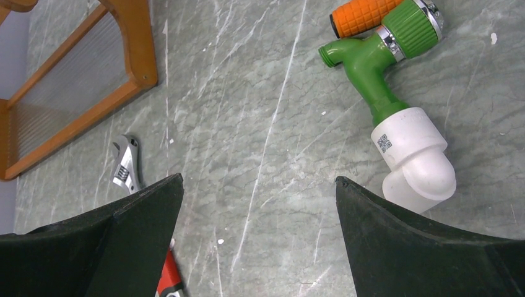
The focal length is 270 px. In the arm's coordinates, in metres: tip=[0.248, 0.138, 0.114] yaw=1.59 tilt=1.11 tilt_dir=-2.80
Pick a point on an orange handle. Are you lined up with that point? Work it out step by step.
Orange handle: pixel (358, 15)
Spot straight below the gripper: (325, 183)
Offset right in the image: about 0.042 m
Offset up in the image: about 0.131 m
Image right, in the arm's axes = (cos(yaw), sin(yaw)) = (cos(1.59), sin(1.59)) = (-0.019, 1.000)
Image up, in the arm's axes = (-sin(yaw), cos(yaw)) = (-1.000, -0.019)
Move = offset right * image right + offset up * image up = 0.042 * (-0.019, 1.000) + 0.131 * (-1.000, -0.019) = (-0.132, 0.040) m
Goal = tip + move = (0.248, 0.138) + (-0.132, 0.040) = (0.116, 0.178) m
Distance to move = sqrt((-0.132)^2 + 0.040^2) = 0.138 m
Lined up (within 0.02 m)? 0.138 >= 0.02, so no
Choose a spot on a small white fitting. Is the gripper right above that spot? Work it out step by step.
Small white fitting: pixel (407, 138)
Spot straight below the gripper: (325, 183)
Offset right in the image: about 0.072 m
Offset up in the image: about 0.027 m
Image right, in the arm's axes = (cos(yaw), sin(yaw)) = (cos(1.59), sin(1.59)) = (-0.019, 1.000)
Image up, in the arm's axes = (-sin(yaw), cos(yaw)) = (-1.000, -0.019)
Move = offset right * image right + offset up * image up = 0.072 * (-0.019, 1.000) + 0.027 * (-1.000, -0.019) = (-0.028, 0.071) m
Goal = tip + move = (0.248, 0.138) + (-0.028, 0.071) = (0.220, 0.209) m
Distance to move = sqrt((-0.028)^2 + 0.071^2) = 0.076 m
Lined up (within 0.02 m)? 0.076 >= 0.02, so no
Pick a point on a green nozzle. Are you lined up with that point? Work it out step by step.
Green nozzle: pixel (409, 33)
Spot straight below the gripper: (325, 183)
Offset right in the image: about 0.076 m
Offset up in the image: about 0.101 m
Image right, in the arm's axes = (cos(yaw), sin(yaw)) = (cos(1.59), sin(1.59)) = (-0.019, 1.000)
Image up, in the arm's axes = (-sin(yaw), cos(yaw)) = (-1.000, -0.019)
Move = offset right * image right + offset up * image up = 0.076 * (-0.019, 1.000) + 0.101 * (-1.000, -0.019) = (-0.102, 0.074) m
Goal = tip + move = (0.248, 0.138) + (-0.102, 0.074) = (0.146, 0.212) m
Distance to move = sqrt((-0.102)^2 + 0.074^2) = 0.126 m
Lined up (within 0.02 m)? 0.126 >= 0.02, so no
